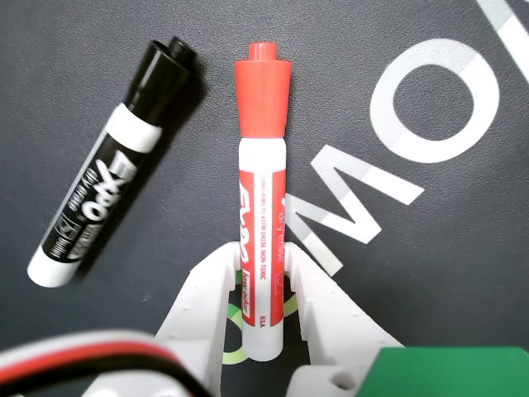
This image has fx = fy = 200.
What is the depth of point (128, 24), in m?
0.081
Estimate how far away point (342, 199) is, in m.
0.089
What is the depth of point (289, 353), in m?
0.128
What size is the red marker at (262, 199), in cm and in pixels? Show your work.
Physical size ≈ 14.5 cm
Endpoints: (262, 42), (262, 360)
Apparent size = 360 - 42 = 318 px
